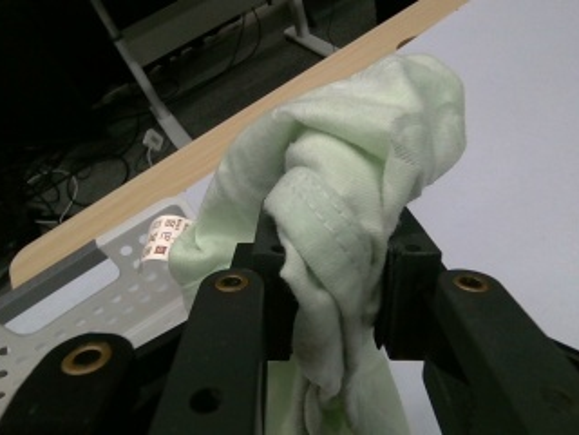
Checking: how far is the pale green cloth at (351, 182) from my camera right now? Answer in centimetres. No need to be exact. 8
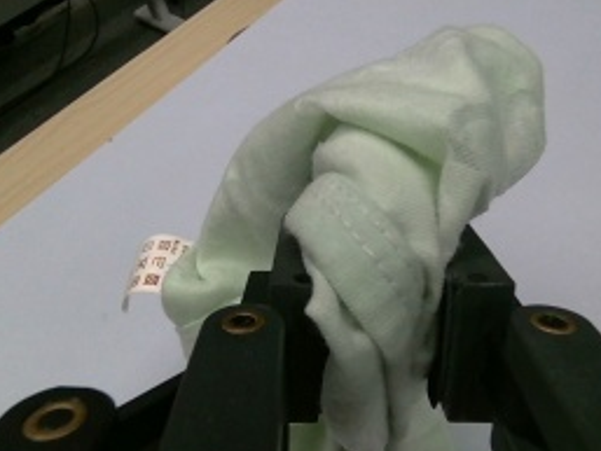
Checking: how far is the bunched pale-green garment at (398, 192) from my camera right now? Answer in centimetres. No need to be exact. 8
